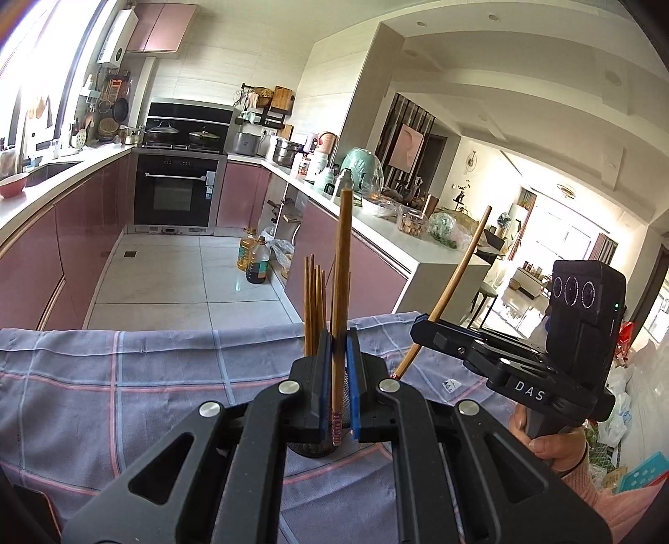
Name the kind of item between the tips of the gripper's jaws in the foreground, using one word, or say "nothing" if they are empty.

Stick

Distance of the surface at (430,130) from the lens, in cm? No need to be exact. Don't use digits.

Three hundred sixty-two centimetres

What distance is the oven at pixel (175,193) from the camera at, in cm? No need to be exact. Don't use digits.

One hundred eighty-six centimetres

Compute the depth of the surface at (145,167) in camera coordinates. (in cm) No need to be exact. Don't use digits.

One hundred fifty-eight centimetres

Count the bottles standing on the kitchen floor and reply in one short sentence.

There are two bottles standing on the kitchen floor.

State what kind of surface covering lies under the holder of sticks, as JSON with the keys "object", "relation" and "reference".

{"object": "plaid cloth", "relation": "under", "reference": "holder of sticks"}

